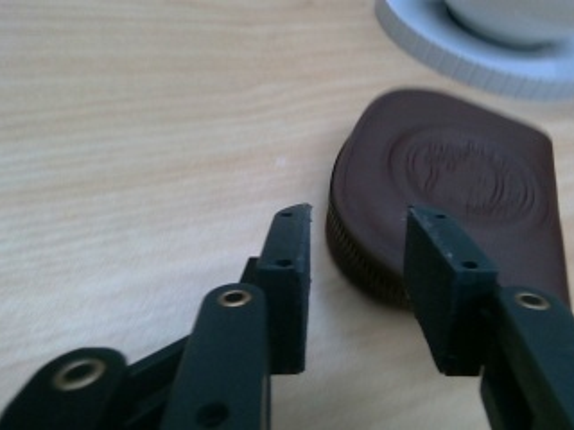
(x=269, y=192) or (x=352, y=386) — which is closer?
(x=352, y=386)

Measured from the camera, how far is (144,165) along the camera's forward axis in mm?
167

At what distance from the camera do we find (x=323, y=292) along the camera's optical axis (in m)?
0.14

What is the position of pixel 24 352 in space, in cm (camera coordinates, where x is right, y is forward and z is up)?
(-7.6, 12.0, -4.0)

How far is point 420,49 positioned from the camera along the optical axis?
0.24m

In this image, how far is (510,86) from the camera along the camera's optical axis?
0.23 meters

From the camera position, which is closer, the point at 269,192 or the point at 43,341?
the point at 43,341

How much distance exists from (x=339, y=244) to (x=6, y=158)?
5.33 inches

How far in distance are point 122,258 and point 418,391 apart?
0.358ft

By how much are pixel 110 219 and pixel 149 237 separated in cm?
1.7

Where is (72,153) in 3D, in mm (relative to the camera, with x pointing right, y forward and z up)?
(-88, 168, 26)

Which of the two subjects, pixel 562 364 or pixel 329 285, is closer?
pixel 562 364

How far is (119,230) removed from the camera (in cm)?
14.8

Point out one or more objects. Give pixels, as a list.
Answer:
- pouch (469,169)

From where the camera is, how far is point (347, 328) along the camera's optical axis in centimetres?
13.2

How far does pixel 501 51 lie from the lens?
0.24 m

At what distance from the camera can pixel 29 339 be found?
12.2cm

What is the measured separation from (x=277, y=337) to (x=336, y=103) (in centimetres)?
15.7
